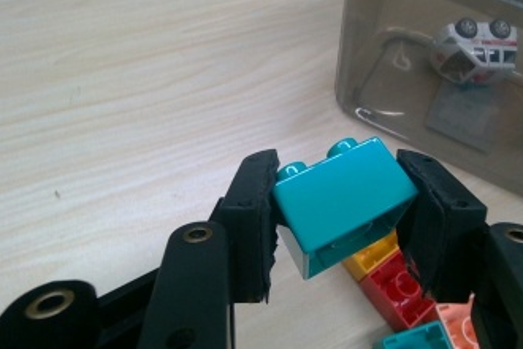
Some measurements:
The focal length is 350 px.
Toward the small white toy car in the image: is the blue brick at pixel (343,197) moved up or down?
Options: down | up
Answer: up
Quick check: is the small white toy car less than 200mm wide?
Options: No | Yes
Answer: Yes
Is the small white toy car to the left or right of the blue brick at pixel (343,197) in the image?
Options: right | left
Answer: right
Quick one: is the small white toy car closer to the lens than the blue brick at pixel (343,197), or farther?
Options: farther | closer
Answer: farther
